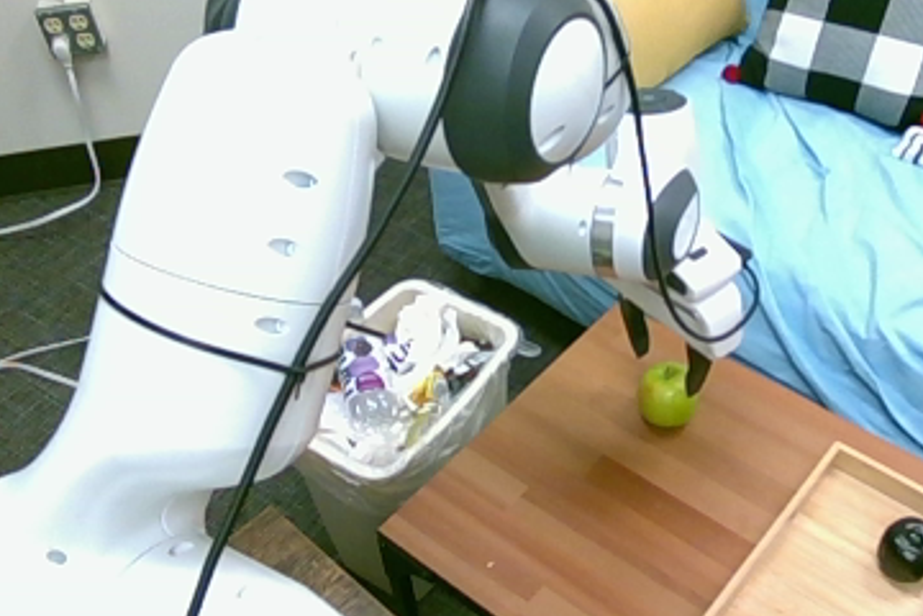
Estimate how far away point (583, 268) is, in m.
0.884
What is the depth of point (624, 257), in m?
0.855
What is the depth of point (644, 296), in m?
1.052
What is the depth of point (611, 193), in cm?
85.1
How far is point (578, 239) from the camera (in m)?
0.862
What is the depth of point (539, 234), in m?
0.873
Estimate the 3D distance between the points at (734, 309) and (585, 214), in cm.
20.3
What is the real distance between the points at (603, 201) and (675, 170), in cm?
7.3
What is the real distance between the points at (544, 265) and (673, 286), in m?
0.138
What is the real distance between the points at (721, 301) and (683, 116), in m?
0.182
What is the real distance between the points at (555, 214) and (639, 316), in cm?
28.1
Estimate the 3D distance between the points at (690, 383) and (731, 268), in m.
0.169
